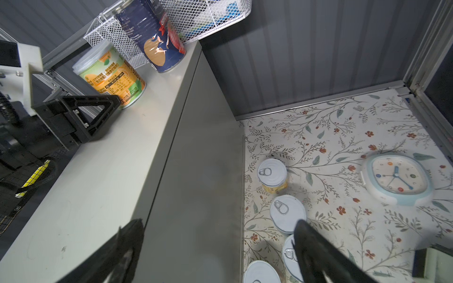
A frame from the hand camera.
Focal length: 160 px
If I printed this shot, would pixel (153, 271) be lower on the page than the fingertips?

yes

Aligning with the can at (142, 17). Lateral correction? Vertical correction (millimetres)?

left 115 / up 134

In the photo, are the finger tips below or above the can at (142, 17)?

below

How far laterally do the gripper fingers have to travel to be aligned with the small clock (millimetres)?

right 372

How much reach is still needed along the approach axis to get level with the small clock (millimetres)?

188

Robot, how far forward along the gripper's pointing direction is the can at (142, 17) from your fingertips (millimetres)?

242

